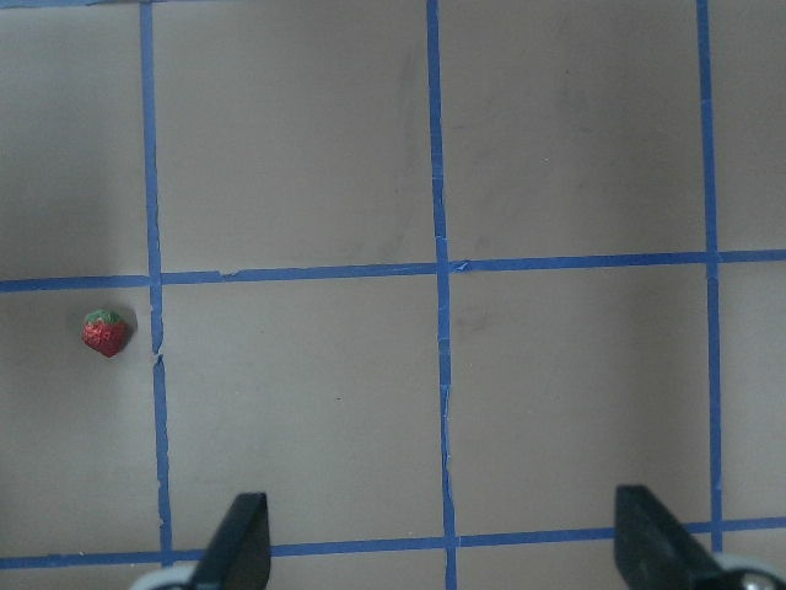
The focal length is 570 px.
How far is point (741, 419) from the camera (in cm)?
49.9
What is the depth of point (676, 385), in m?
0.497
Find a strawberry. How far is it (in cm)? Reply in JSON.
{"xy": [105, 331], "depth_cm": 45.5}
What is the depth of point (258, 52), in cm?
47.7
